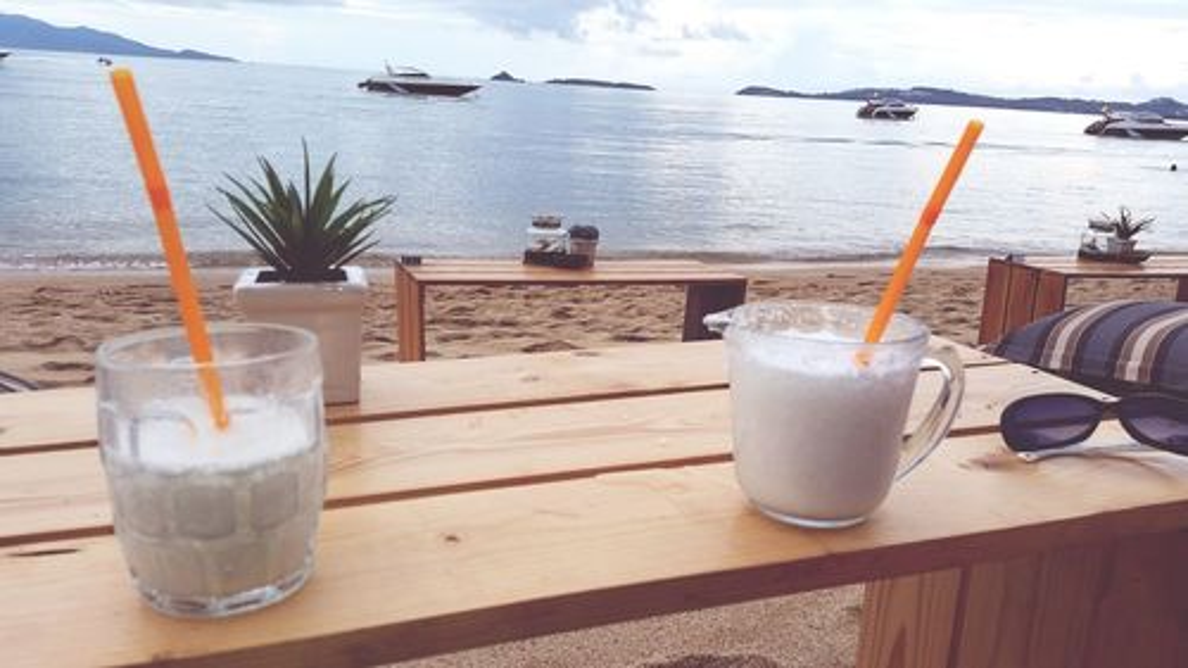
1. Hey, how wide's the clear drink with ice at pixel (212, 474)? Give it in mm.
87 mm.
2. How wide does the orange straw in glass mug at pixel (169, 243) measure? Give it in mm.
7 mm.
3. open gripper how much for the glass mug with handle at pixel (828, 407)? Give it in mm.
117 mm.
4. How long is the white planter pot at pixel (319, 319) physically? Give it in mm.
84 mm.
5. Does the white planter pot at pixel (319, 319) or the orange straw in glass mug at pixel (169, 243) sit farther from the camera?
The white planter pot.
